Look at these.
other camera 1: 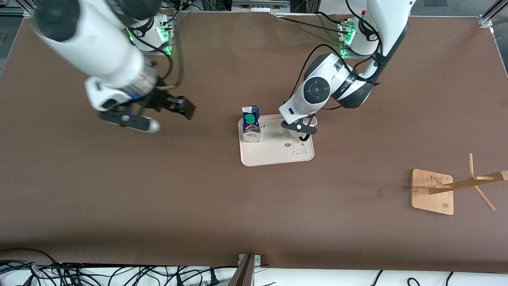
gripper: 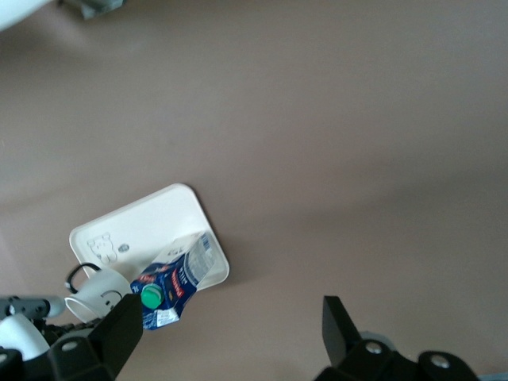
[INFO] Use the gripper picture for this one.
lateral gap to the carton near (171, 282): Left: 0.112 m
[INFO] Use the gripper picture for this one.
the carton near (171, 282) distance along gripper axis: 0.280 m
